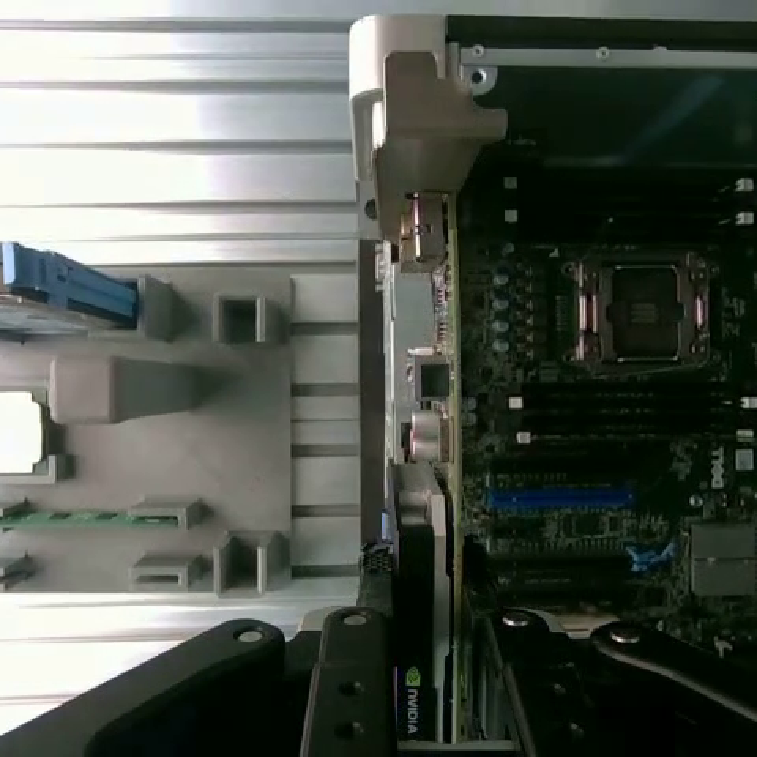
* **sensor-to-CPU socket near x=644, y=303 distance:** 39.3cm.
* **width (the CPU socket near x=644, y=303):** 8.3cm.
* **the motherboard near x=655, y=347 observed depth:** 39.3cm.
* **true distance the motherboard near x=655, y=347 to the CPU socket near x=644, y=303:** 2.9cm.
